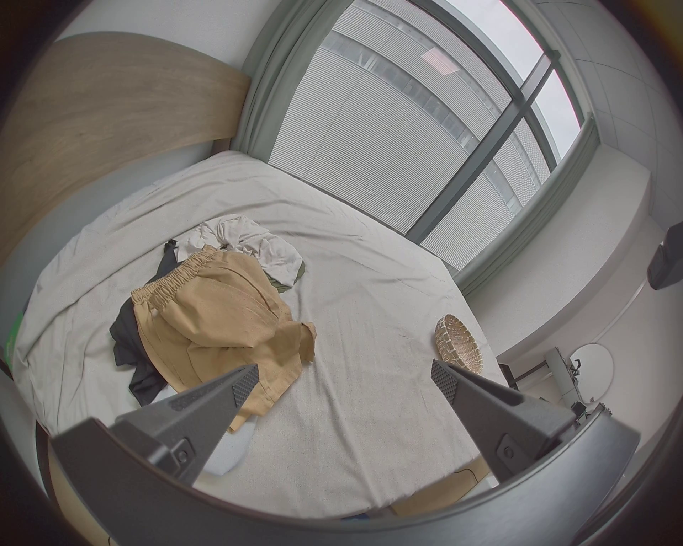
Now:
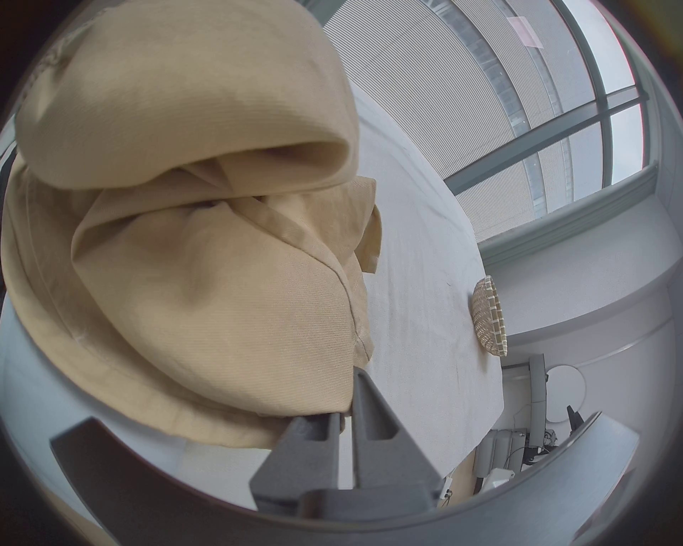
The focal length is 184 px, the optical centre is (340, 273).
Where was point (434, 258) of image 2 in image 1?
[385, 321]
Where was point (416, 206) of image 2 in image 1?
[366, 287]
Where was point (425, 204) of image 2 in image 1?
[376, 279]
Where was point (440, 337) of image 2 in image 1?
[397, 376]
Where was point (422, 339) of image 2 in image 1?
[376, 380]
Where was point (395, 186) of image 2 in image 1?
[345, 281]
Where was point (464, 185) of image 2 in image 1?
[422, 233]
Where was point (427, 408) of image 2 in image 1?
[390, 424]
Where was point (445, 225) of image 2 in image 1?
[400, 286]
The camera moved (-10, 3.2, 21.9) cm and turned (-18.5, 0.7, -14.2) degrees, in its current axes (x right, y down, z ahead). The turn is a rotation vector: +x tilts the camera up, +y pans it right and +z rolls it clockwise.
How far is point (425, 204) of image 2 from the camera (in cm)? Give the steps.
Same point in image 1: (376, 279)
Lens distortion: too large to triangulate
Depth ≈ 50.4 cm
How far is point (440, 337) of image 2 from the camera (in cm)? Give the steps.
Same point in image 1: (397, 376)
Lens distortion: too large to triangulate
Depth ≈ 32.2 cm
